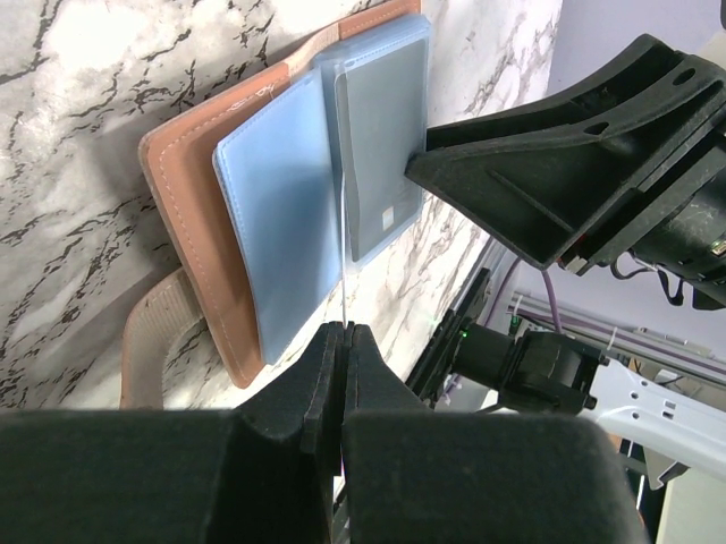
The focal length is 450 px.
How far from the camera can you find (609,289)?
750 mm

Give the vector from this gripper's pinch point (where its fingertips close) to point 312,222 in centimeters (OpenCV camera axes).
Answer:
(-1.3, -3.9, 1.7)

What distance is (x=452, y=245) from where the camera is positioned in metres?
0.40

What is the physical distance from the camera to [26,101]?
92mm

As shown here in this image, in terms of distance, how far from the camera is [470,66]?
0.970ft

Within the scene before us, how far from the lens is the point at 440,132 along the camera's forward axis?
0.743ft

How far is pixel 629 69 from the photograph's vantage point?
202 mm

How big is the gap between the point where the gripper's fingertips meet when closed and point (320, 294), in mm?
40

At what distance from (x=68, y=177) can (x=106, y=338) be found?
0.05 meters

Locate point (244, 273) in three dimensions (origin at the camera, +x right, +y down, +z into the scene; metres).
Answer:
(-0.038, -0.001, 0.139)

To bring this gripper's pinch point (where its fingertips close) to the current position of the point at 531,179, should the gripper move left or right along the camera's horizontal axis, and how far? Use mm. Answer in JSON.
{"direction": "right", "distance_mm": 80}

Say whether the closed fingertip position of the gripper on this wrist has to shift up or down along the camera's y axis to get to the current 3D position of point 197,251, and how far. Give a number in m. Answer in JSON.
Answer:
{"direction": "up", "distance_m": 0.026}

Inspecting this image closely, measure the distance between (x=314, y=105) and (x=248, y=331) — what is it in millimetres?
79

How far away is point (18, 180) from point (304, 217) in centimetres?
8.3

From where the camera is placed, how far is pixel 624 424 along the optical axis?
15.90 inches

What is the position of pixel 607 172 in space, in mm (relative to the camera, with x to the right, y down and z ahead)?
(103, -45, 188)

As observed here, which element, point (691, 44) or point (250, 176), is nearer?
point (250, 176)

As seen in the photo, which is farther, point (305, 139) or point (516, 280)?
point (516, 280)

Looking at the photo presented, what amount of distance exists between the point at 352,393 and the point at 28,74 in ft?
0.30

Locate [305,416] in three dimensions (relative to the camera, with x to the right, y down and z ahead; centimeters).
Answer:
(-1.0, 2.3, 7.3)

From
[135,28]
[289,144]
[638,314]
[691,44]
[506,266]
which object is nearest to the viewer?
[135,28]

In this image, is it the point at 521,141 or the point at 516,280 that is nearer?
the point at 521,141

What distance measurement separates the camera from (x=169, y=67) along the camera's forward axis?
11.6 centimetres

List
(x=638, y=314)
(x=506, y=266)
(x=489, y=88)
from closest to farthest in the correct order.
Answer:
(x=489, y=88), (x=506, y=266), (x=638, y=314)

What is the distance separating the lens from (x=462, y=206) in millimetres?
214

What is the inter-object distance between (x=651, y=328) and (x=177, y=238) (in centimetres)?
84.4

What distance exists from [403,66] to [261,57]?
0.06m
